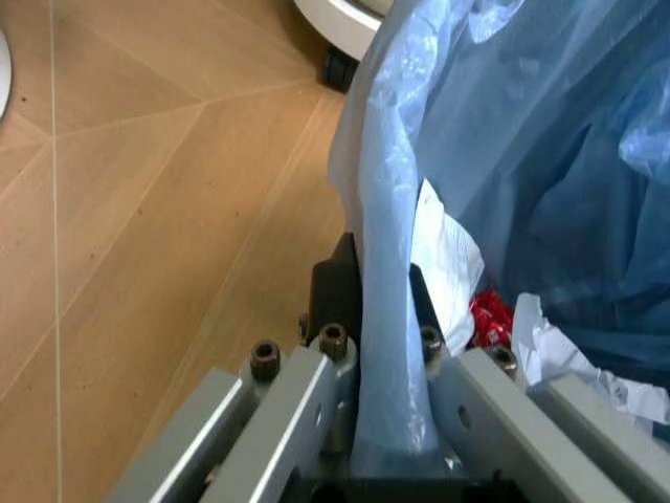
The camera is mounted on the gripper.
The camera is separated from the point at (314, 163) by 0.482 metres.
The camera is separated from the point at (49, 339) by 0.372 metres.
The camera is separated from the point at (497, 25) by 0.150 metres.
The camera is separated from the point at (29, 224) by 0.410 metres.
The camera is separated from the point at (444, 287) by 0.172 metres.
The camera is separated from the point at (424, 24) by 0.105 metres.
